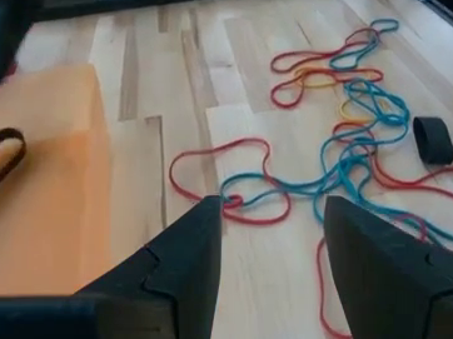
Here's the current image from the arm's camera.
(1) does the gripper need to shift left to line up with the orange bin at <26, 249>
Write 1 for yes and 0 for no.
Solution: 1
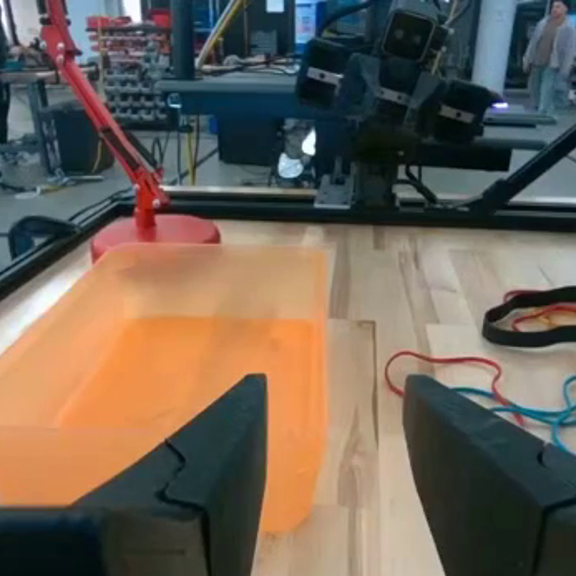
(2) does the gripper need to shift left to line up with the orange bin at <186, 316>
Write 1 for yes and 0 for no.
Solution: 1
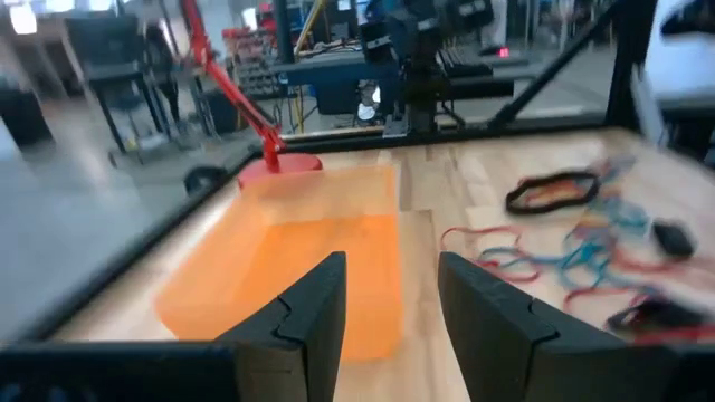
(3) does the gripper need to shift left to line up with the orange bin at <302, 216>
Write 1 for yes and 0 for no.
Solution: 1
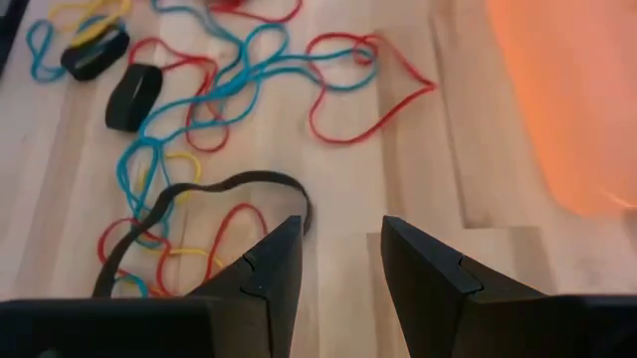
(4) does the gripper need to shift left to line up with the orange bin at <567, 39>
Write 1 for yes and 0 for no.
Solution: 0
